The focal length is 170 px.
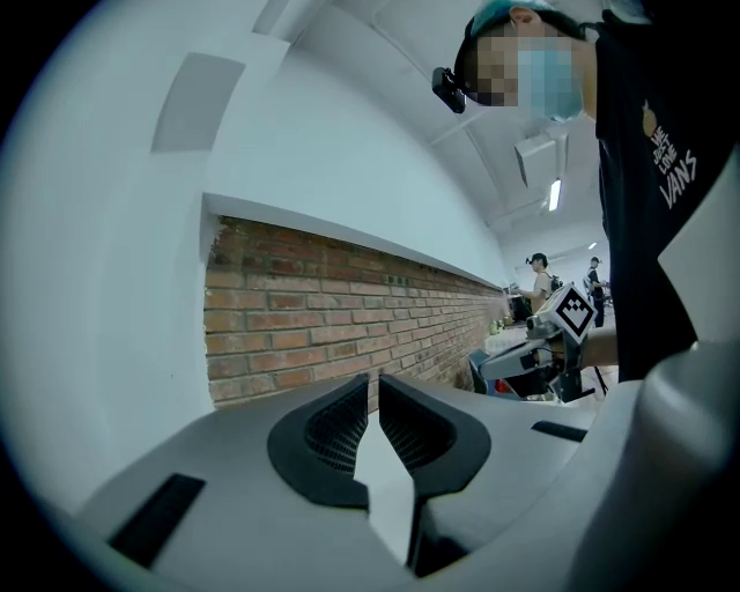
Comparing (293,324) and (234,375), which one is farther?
(293,324)

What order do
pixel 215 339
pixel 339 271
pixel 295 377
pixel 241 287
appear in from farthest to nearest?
pixel 339 271, pixel 295 377, pixel 241 287, pixel 215 339

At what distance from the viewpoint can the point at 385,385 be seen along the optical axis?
0.311ft

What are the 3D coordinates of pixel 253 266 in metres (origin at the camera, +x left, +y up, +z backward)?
(0.348, 0.088, -0.470)

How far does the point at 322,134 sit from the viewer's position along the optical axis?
550mm

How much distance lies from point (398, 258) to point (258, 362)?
806mm

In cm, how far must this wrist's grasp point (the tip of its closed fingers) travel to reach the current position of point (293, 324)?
47.8

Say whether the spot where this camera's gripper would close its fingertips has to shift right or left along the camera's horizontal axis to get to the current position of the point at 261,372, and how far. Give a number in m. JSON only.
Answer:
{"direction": "left", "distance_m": 0.309}

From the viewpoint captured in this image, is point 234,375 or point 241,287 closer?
point 234,375

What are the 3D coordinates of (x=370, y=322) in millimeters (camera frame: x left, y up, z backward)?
(-5, -111, -727)

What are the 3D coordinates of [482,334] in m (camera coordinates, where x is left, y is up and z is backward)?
(-1.279, -0.442, -1.757)

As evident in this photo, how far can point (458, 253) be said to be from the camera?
1242 mm

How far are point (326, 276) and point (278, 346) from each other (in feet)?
0.963

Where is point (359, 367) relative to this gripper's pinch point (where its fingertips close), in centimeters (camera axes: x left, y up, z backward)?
(4.7, -22.0, -53.0)

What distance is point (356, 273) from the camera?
73.2 cm

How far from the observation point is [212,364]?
34.4 cm

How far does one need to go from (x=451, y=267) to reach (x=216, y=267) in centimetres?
126.9

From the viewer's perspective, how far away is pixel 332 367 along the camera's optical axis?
22.44 inches

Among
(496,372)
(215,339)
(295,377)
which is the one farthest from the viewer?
(295,377)

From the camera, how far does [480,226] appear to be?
2.356 meters

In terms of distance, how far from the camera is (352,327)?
0.661 m

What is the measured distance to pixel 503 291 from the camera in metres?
3.158

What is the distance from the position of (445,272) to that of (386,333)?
864 mm

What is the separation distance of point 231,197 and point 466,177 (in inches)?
118.81

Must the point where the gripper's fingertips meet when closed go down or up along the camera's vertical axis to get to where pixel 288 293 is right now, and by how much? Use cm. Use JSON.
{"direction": "up", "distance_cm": 6.1}

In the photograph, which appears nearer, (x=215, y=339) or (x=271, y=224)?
(x=215, y=339)

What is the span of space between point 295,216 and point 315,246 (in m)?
0.175
